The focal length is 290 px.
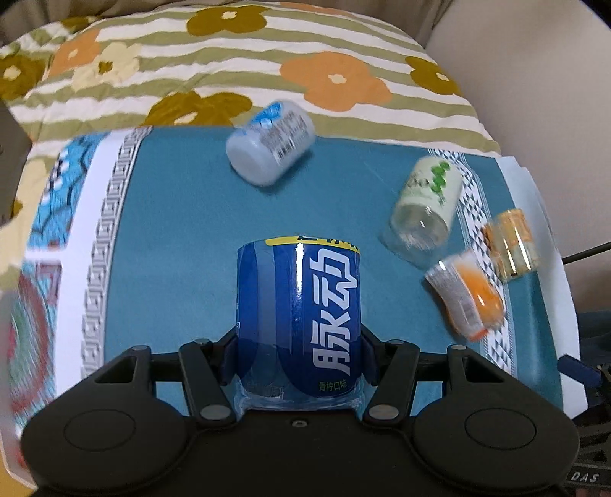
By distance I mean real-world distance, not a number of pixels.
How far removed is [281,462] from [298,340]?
6.3 centimetres

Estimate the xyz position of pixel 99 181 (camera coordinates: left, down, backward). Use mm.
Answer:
(224, -94, -250)

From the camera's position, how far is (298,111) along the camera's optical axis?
0.246 metres

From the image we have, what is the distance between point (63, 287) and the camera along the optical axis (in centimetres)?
21.1

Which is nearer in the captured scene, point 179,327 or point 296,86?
point 179,327

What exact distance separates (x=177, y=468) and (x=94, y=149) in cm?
36.5

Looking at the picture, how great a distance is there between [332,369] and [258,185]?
0.717 ft

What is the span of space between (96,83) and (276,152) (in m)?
0.733

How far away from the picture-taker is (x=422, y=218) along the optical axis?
0.245 metres

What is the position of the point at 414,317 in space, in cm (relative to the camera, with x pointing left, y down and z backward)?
(-11.4, 5.2, -26.6)

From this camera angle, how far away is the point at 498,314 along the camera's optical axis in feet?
0.721

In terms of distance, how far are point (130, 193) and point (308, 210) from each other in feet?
0.619

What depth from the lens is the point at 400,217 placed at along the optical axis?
263 mm

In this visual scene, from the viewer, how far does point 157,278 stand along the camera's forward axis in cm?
23.5

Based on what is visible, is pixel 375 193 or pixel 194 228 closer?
pixel 194 228

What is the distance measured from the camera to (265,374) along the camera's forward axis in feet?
0.359

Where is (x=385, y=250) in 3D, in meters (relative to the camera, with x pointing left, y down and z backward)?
(-0.087, -0.016, -0.283)

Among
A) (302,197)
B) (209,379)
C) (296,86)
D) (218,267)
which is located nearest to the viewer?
(209,379)

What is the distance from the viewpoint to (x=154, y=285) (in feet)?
0.763

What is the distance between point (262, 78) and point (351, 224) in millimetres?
531

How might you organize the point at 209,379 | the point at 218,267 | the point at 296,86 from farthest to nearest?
the point at 296,86 > the point at 218,267 > the point at 209,379

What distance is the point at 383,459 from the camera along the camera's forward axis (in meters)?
0.046

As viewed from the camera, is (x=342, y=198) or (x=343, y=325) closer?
(x=343, y=325)
